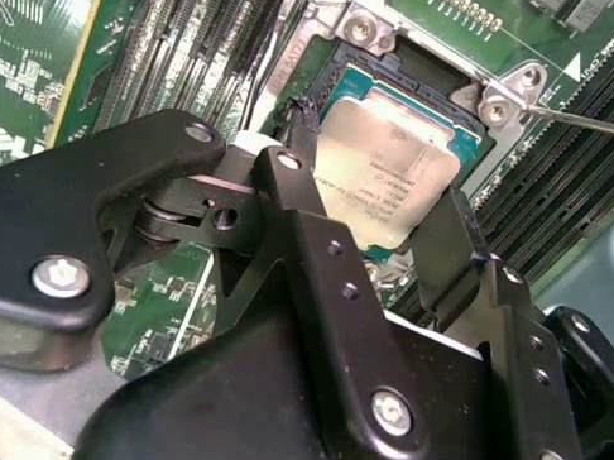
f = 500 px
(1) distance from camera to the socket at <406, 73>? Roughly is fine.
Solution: About 0.14 m.
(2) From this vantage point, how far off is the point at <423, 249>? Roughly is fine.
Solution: 0.15 m from the camera.
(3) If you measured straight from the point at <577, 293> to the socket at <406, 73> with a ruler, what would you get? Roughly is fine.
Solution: Straight line: 0.10 m.
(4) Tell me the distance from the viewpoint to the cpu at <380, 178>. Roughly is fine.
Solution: That's 0.15 m.
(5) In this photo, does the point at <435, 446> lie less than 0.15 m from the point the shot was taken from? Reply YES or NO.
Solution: YES.
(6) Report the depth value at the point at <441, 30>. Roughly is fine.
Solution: Close to 0.13 m.
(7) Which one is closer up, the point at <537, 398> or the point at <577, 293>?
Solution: The point at <537, 398> is the nearer one.
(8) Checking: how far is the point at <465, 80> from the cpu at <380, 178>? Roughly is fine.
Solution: About 0.04 m.
